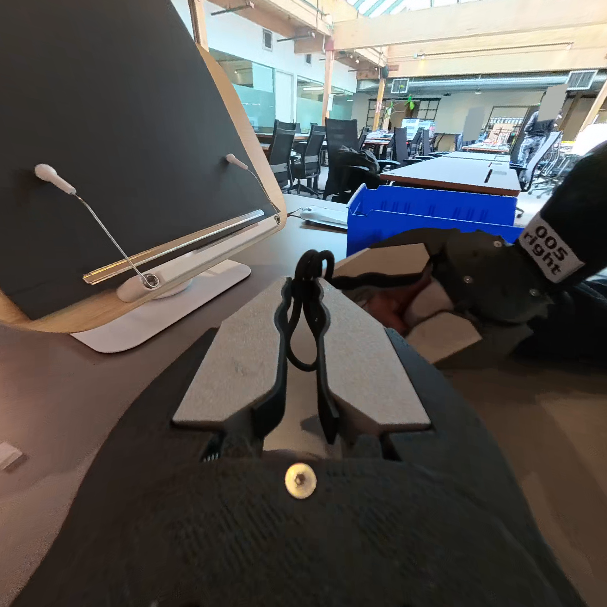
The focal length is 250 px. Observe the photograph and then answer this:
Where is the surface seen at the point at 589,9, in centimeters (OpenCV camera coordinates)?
(445.2, -457.0, 396.0)

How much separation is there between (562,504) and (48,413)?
0.37 m

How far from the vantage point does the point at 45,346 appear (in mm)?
255

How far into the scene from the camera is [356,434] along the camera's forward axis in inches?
2.69

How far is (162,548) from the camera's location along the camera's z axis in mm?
42

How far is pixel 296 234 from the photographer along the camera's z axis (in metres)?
0.56

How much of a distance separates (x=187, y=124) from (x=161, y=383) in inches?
11.76

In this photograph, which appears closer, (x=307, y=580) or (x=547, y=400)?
(x=307, y=580)

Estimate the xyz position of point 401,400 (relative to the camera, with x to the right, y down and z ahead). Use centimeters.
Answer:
(2.7, 2.6, 6.9)

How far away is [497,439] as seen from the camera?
196 mm

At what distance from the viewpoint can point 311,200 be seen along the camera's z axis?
2.735 feet

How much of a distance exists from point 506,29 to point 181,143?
7.21m

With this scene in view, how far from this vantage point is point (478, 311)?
16.2 centimetres

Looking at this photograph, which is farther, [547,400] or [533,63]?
[533,63]

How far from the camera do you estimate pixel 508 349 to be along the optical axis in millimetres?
153

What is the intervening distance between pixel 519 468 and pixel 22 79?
42.8cm

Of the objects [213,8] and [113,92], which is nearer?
[113,92]
